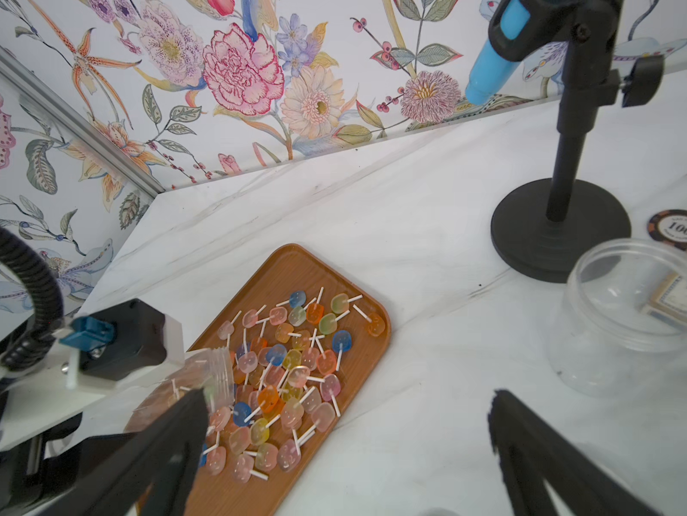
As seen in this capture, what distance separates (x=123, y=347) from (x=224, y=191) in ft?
1.685

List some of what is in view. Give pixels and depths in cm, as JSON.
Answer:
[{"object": "poker chip", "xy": [681, 228], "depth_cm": 24.0}, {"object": "black microphone stand", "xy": [560, 228], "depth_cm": 26.6}]

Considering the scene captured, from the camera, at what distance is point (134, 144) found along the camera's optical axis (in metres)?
0.678

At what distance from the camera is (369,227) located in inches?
15.36

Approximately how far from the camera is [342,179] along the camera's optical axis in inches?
18.40

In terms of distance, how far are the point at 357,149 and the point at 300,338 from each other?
0.313 meters

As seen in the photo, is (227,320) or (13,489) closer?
(13,489)

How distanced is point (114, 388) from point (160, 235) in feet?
1.813

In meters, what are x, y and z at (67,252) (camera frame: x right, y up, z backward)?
(-0.614, 0.013, -0.650)

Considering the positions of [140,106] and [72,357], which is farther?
[140,106]

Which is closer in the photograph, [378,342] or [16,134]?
[378,342]

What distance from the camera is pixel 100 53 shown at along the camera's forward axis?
1.658 ft

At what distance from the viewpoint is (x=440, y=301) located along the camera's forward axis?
0.296 m

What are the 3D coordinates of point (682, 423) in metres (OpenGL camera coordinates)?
(0.223, -0.101, -0.189)

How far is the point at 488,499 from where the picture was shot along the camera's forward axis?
21.1 centimetres

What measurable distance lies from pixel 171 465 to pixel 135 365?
0.316ft

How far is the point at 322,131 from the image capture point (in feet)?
1.726

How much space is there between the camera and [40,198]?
0.611 m
